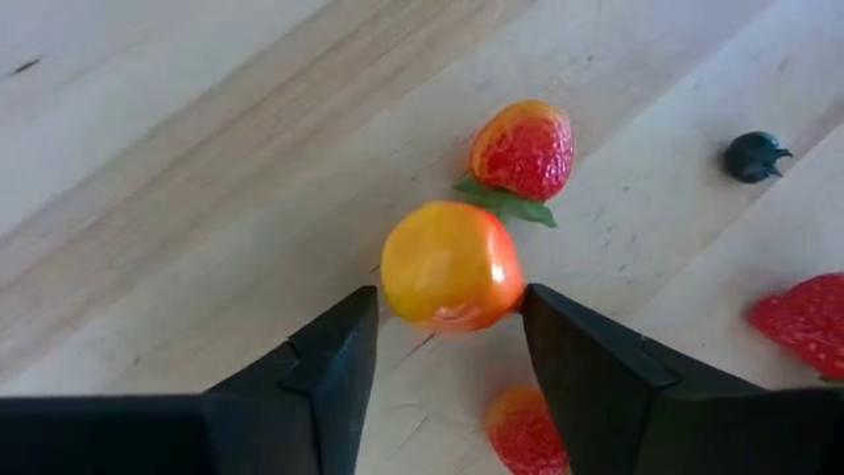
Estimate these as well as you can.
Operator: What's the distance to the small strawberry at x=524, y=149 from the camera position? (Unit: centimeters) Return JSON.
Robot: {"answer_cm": 10.2}
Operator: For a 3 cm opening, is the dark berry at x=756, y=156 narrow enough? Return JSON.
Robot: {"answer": true}
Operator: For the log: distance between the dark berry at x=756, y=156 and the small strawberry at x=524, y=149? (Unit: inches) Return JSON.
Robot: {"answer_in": 3.1}
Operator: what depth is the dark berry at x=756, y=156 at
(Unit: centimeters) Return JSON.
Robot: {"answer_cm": 12.6}
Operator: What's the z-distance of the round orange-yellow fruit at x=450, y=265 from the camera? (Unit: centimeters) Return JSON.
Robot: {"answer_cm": 9.7}
